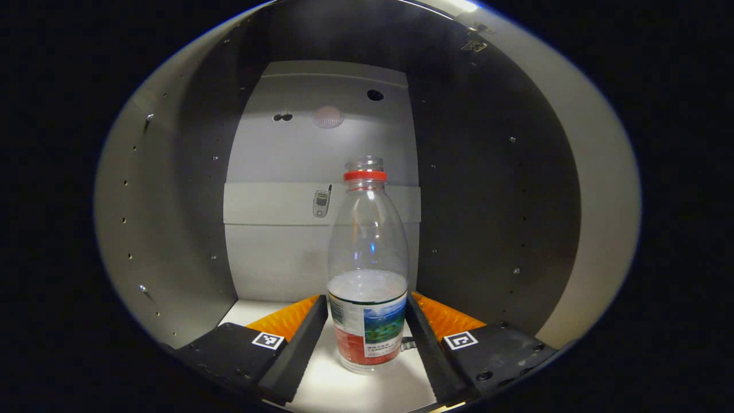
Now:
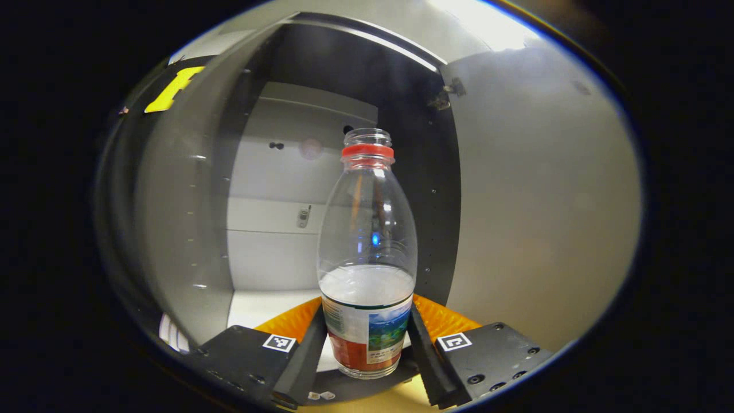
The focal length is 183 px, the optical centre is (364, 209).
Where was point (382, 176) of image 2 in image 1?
moved
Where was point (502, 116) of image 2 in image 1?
out of view
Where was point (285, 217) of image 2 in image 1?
[299, 202]
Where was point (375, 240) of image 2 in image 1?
moved
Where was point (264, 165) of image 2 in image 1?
[269, 140]
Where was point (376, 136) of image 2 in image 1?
moved
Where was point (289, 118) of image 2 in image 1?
[299, 88]
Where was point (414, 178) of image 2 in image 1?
[473, 130]
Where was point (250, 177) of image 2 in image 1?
[252, 156]
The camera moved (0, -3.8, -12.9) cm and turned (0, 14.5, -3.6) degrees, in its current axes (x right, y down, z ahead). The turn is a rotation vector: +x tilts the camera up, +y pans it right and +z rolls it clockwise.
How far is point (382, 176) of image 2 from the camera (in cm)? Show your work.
In image 1: it moved, so can't triangulate
Depth by eye ≈ 10.1 cm
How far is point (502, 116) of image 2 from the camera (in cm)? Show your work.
In image 1: out of view, so can't triangulate
Depth by eye ≈ 17.8 cm
